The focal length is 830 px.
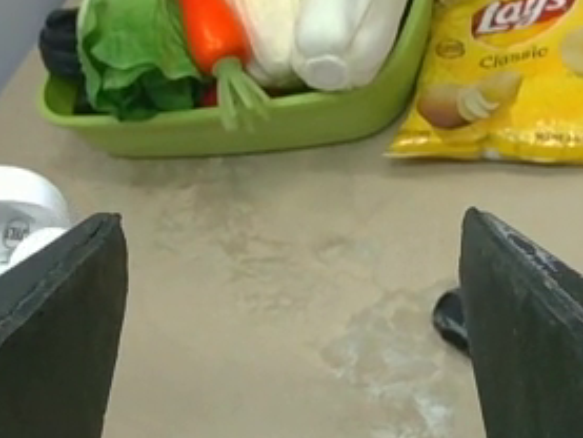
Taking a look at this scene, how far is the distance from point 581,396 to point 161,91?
570 millimetres

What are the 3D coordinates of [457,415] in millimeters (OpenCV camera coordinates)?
(99, 116, 508)

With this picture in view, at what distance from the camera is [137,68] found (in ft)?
1.952

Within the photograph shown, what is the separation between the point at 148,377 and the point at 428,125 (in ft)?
0.895

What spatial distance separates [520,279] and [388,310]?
462 mm

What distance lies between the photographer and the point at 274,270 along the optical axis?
621 mm

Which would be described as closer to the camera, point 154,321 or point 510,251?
point 510,251

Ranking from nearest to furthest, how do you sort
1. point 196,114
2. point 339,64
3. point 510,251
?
point 510,251
point 339,64
point 196,114

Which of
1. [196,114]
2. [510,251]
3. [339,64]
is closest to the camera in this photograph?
[510,251]

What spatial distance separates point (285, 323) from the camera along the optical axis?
1.937ft

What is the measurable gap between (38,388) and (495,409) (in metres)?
0.064

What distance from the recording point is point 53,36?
71.9 centimetres

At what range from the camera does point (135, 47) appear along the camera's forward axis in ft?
1.974

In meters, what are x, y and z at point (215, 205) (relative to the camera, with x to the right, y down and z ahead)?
(-0.062, -0.012, 0.683)

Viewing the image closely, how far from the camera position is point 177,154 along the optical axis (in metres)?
0.718

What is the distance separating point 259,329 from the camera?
1.956ft

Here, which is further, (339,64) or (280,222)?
(280,222)

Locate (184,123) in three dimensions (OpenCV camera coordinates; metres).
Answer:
(-0.084, -0.075, 0.643)

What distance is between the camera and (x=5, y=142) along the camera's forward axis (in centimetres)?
84.5

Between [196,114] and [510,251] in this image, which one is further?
[196,114]

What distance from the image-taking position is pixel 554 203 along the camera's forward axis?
563 millimetres

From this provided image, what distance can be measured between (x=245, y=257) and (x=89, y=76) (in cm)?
18.0

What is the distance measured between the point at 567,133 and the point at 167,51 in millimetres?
292
